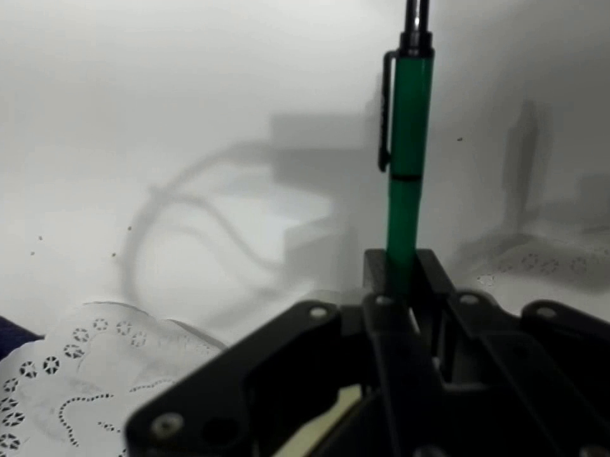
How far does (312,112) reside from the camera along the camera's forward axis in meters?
0.297

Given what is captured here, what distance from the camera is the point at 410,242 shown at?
15.8cm

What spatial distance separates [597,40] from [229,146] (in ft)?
0.757

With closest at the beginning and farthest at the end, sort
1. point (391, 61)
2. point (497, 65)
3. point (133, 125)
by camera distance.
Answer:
point (391, 61), point (497, 65), point (133, 125)

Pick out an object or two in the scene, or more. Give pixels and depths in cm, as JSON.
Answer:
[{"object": "pen", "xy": [409, 120], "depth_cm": 14.0}]

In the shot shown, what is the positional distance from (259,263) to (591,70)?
24.5 cm

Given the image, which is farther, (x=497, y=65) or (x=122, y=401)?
(x=122, y=401)

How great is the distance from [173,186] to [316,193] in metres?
0.099

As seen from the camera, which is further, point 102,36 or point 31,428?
point 31,428

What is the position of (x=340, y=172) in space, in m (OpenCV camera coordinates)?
(0.024, -0.037, 0.311)

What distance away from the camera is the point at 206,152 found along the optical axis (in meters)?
0.312

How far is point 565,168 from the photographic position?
0.299m

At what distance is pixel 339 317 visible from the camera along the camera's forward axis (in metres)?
0.123

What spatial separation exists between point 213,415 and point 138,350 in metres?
0.316

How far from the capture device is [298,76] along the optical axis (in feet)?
0.948

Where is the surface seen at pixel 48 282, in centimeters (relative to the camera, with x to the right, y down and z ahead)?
(-19.8, 4.2, 36.4)

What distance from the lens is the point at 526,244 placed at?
1.053ft

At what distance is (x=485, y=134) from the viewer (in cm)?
29.4
